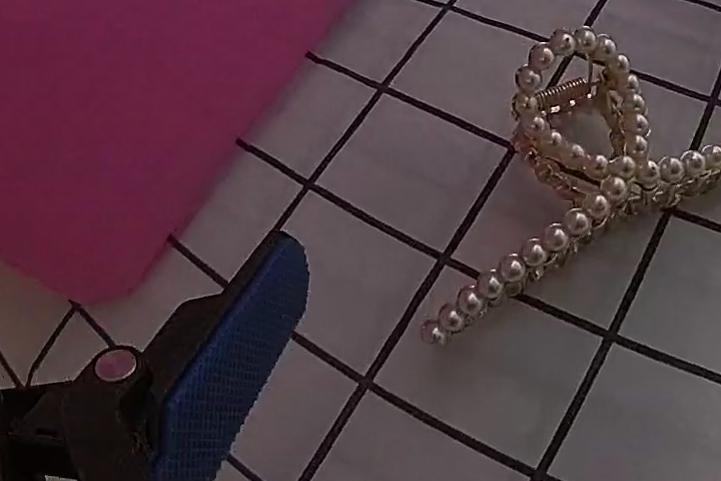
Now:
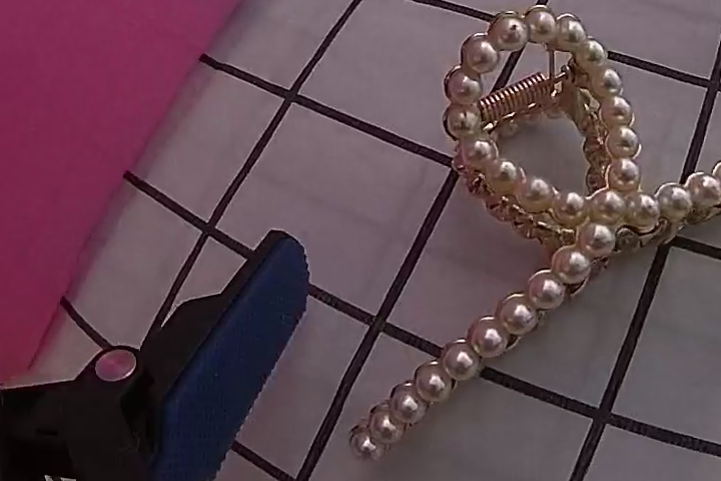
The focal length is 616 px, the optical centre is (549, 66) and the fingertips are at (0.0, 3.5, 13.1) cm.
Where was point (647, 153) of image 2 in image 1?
[655, 140]
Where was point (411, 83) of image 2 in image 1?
[477, 85]
